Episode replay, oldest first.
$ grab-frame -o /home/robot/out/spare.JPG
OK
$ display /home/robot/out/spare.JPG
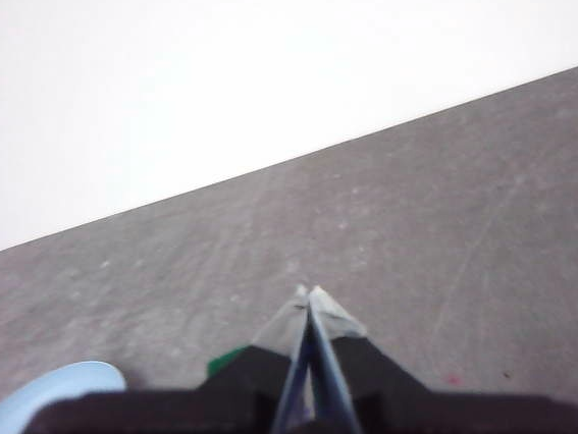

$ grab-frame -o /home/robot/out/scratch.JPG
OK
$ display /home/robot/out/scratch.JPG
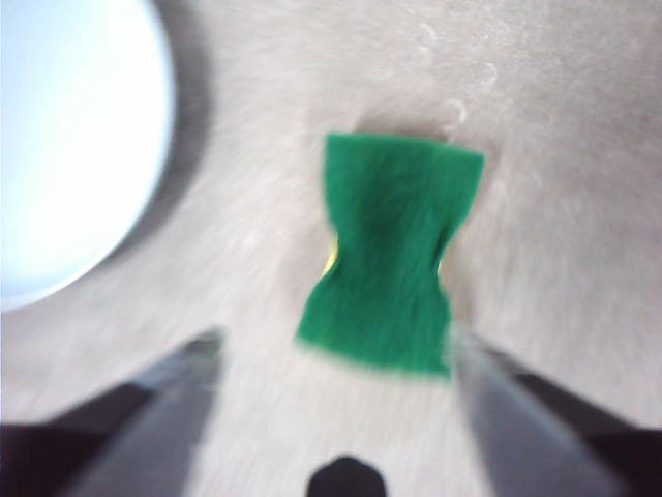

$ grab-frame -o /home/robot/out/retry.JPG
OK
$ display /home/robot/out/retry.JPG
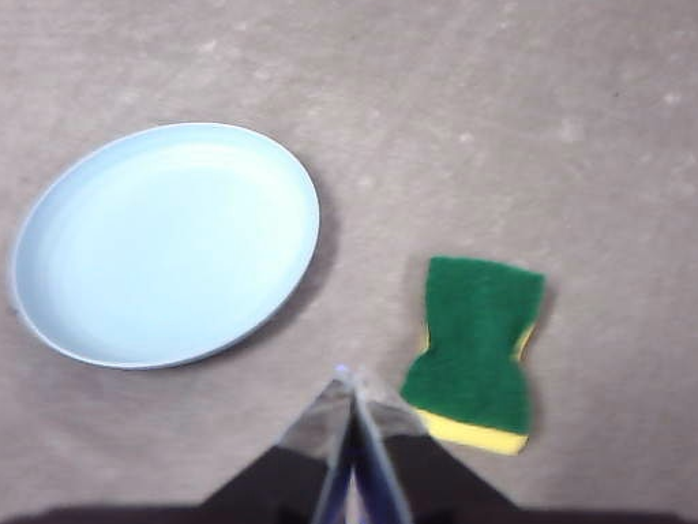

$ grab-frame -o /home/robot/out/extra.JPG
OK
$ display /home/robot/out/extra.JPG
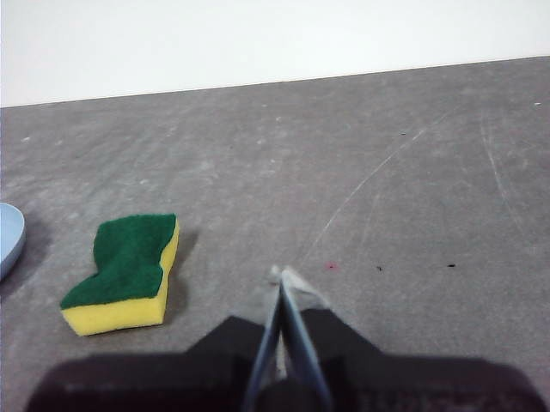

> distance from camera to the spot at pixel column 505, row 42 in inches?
Around 26.8 inches.
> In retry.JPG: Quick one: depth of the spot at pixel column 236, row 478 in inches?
Somewhere near 3.4 inches.
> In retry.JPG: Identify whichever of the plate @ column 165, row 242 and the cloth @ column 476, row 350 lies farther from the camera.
Probably the plate.
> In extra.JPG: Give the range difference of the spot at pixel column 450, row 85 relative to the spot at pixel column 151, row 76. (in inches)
Just about -5.8 inches.
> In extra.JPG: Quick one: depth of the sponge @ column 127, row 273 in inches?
It's roughly 10.9 inches from the lens.
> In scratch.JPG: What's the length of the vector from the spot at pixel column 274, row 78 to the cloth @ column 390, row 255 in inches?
Estimated: 4.3 inches.
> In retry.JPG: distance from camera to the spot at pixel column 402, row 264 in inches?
Maybe 15.9 inches.
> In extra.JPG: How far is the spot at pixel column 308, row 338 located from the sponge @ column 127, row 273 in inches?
I get 8.9 inches.
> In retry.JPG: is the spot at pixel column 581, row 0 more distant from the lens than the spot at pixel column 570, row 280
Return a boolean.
true
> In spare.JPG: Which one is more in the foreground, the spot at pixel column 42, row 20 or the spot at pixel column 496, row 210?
The spot at pixel column 496, row 210 is closest.
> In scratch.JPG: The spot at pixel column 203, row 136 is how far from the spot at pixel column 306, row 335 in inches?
Close to 4.5 inches.
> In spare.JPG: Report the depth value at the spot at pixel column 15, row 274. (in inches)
The spot at pixel column 15, row 274 sits about 34.4 inches away.
